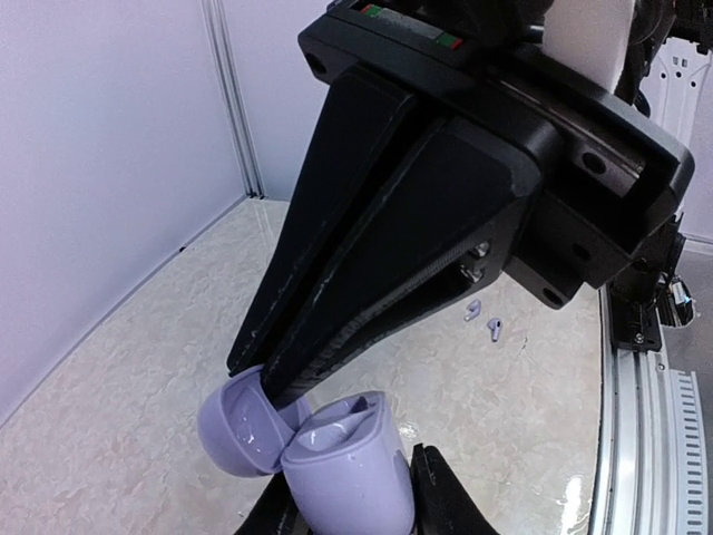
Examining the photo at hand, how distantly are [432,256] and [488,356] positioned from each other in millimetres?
391

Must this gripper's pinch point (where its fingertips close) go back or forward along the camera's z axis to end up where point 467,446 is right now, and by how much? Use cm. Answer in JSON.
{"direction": "forward", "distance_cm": 24.5}

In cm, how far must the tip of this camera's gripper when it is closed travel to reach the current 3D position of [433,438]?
29.1

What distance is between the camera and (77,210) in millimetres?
518

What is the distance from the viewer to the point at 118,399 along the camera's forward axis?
423 millimetres

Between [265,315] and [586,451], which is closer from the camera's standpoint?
[265,315]

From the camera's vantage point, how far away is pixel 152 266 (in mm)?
679

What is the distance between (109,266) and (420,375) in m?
0.546

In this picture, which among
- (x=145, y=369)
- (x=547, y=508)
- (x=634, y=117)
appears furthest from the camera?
(x=145, y=369)

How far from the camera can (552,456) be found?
0.312m

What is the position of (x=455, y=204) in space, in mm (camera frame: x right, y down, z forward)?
(17, -11, 68)

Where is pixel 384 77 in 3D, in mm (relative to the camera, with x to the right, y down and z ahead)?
(6, -42, 79)

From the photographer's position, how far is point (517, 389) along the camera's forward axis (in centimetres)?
38.1

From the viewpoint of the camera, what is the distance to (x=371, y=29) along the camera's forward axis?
0.080m

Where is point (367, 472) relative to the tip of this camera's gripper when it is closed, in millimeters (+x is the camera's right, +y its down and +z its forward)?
(0, -15, -31)

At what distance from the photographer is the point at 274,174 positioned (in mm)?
881

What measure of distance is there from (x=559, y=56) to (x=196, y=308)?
1.888 ft

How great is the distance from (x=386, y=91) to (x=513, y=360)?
15.78 inches

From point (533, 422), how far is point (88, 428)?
1.695ft

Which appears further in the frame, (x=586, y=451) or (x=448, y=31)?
(x=586, y=451)

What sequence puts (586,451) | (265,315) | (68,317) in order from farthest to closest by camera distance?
(68,317)
(586,451)
(265,315)

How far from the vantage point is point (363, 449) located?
65 mm

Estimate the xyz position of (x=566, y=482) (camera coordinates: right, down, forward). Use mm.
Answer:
(190, 194, 287)

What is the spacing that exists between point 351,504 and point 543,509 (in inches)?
12.39

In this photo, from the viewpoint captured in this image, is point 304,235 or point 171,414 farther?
point 171,414

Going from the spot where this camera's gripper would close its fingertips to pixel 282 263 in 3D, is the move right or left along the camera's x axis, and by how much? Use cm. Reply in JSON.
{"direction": "left", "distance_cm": 1.8}

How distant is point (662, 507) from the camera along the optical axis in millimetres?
233
